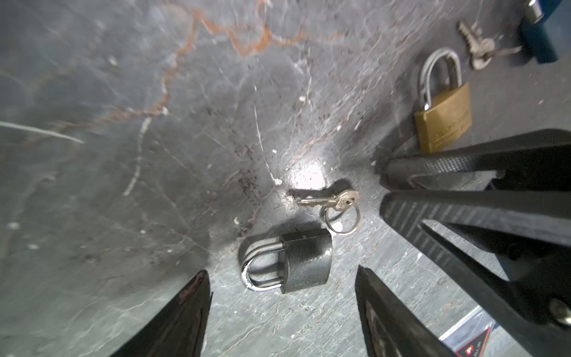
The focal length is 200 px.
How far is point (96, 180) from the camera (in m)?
0.079
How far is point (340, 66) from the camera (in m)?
0.098
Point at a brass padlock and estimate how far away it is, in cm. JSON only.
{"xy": [445, 118], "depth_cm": 11.6}
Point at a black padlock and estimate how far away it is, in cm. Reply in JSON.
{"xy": [306, 248], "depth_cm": 10.8}
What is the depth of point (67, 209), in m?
0.079
